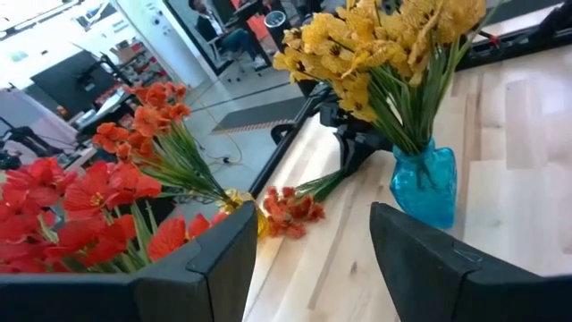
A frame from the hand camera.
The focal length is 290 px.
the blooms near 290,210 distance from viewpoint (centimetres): 51.4
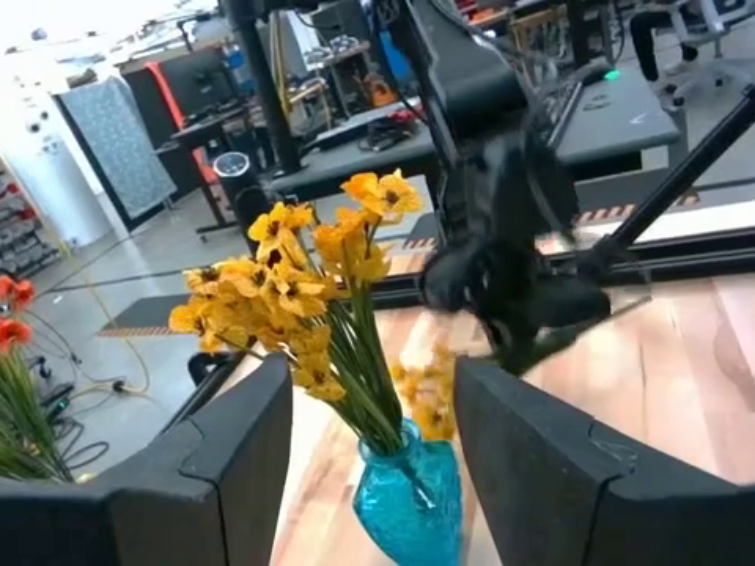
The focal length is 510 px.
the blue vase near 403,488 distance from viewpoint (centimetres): 36.3
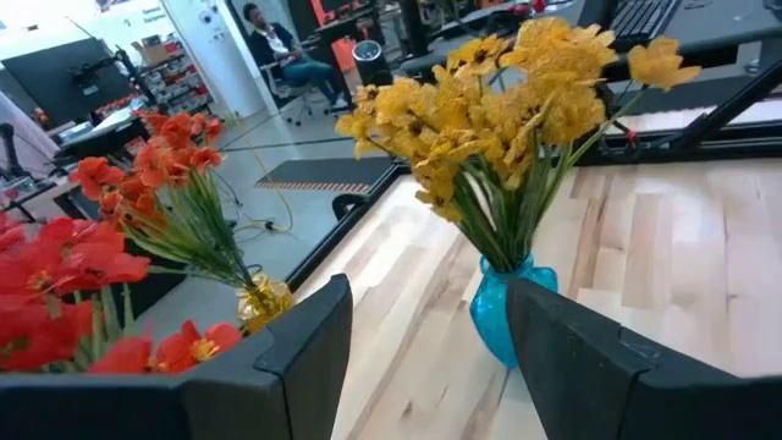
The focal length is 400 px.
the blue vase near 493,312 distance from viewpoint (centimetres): 35.3
